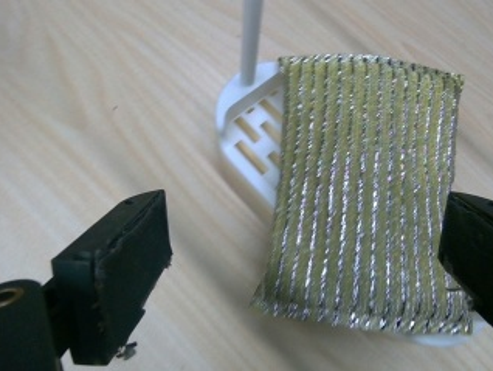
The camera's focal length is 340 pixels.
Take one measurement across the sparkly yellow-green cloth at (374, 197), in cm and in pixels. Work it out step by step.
Physical size ≈ 12.3 cm
Opposite edges: (360, 328), (389, 59)
Apparent size = √((389 − 360)² + (328 − 59)²) = 271 px
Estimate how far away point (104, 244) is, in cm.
6.7
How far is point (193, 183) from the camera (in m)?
0.184
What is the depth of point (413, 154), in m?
0.154
